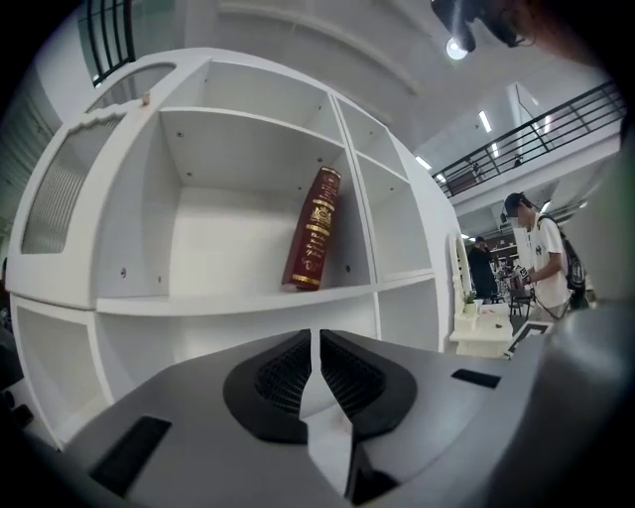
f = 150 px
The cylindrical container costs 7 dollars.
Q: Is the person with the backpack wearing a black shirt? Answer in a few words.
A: No, it's white.
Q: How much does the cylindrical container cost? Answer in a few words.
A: 7 dollars
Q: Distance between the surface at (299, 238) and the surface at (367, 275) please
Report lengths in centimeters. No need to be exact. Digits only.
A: 14
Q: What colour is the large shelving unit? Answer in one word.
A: White
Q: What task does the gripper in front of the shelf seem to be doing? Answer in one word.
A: Grasping
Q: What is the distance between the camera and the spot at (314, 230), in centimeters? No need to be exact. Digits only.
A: 23
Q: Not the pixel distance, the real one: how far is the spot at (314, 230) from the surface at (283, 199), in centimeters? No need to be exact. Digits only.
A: 31
